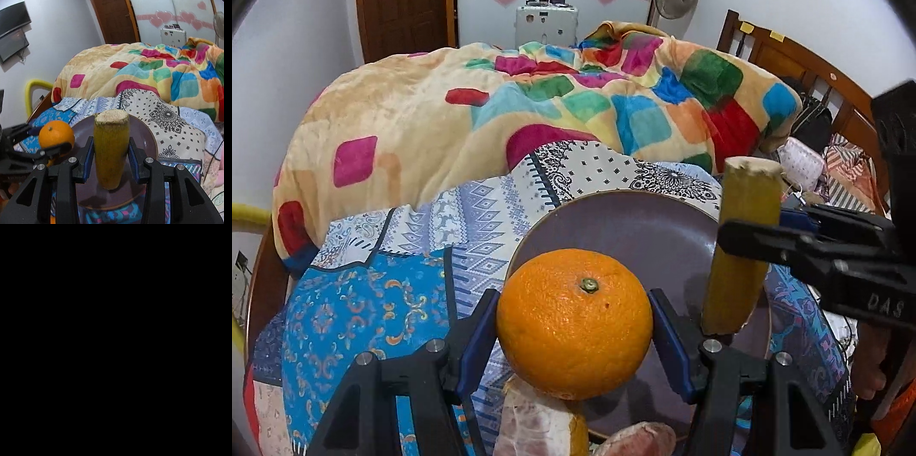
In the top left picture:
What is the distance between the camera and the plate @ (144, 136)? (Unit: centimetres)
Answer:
18 cm
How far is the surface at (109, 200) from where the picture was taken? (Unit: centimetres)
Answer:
11 cm
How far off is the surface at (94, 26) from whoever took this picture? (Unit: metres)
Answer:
1.93 m
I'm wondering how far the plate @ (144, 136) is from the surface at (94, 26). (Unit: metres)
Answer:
2.77 m
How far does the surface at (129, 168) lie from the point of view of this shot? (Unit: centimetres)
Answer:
15 cm
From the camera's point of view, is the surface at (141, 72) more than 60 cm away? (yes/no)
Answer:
No
